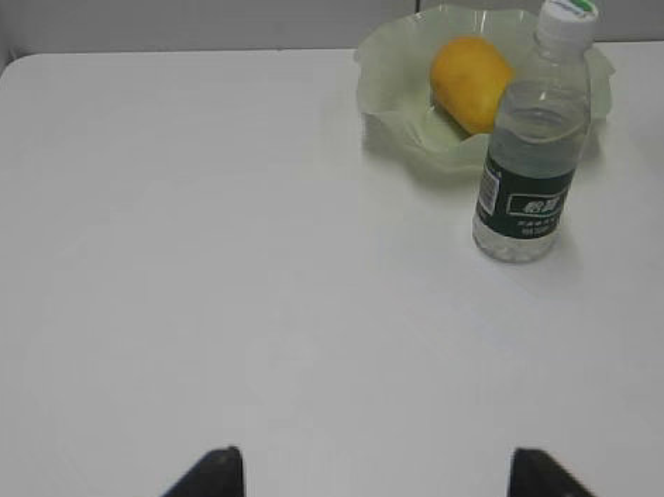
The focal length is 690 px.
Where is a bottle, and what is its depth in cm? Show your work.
Position in the image: (542, 127)
Opposite edges: (497, 116), (583, 142)
Span in pixels = √((583 − 497)² + (142 − 116)²) = 90 px
Physical span ≈ 5.4 cm
Distance = focal length × physical span / span in pixels = 690 × 5.4 / 90 = 41.4 cm
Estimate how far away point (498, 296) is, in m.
0.464
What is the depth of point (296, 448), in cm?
38.4
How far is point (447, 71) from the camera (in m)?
0.574
